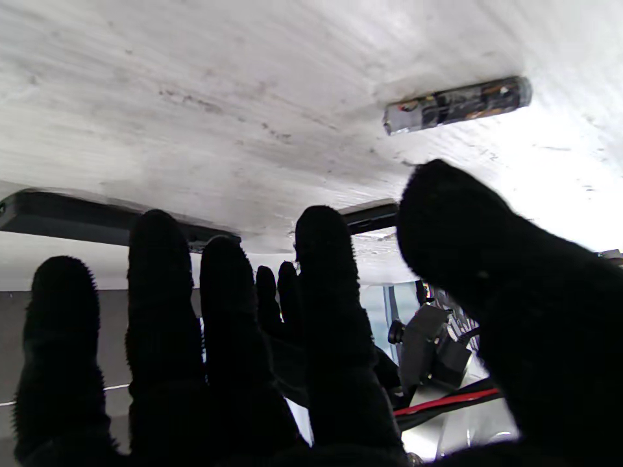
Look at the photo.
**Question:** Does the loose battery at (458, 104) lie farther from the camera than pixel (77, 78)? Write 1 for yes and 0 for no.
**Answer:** 1

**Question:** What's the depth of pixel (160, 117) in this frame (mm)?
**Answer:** around 109 mm

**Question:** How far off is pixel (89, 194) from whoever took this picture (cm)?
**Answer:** around 15.7 cm

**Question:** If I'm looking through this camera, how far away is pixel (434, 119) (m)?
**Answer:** around 0.121 m

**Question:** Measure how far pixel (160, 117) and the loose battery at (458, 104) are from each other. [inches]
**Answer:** around 3.8 in

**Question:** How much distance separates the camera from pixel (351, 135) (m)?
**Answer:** around 0.139 m

